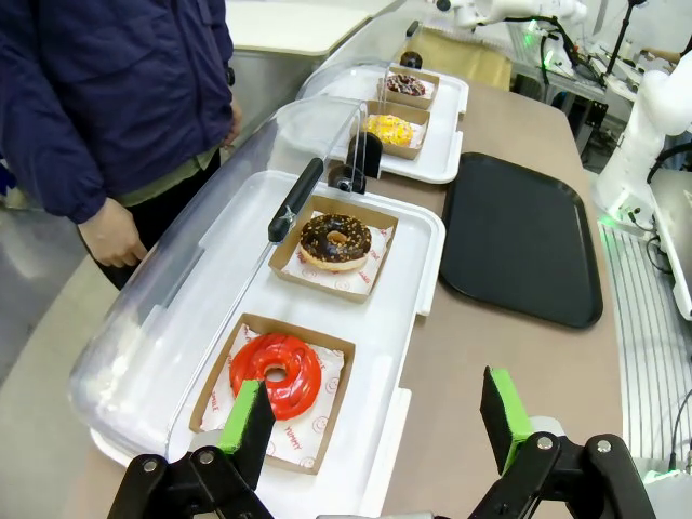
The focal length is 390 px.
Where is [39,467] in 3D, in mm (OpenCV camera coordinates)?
(-1023, 676, 887)

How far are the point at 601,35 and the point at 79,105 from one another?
2810mm

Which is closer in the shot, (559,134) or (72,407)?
(72,407)

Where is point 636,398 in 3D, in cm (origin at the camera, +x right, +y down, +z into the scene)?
(54.0, 24.7, 55.6)

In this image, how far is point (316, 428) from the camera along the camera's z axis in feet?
1.221

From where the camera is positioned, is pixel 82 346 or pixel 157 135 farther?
pixel 82 346

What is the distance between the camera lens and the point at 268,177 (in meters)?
0.597

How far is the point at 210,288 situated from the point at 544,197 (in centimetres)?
58.7

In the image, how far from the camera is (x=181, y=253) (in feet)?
1.534

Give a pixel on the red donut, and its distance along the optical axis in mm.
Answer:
(276,374), 389 mm

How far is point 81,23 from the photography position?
342 mm

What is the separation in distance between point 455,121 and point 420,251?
1.246 ft

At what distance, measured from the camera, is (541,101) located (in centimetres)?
142.3

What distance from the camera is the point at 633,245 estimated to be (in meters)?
0.809

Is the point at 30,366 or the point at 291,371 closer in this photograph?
the point at 291,371

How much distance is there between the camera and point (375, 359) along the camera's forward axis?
429mm

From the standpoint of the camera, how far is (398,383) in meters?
0.398

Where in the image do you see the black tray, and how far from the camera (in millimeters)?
[524, 234], 586 millimeters

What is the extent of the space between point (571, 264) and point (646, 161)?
51.4cm
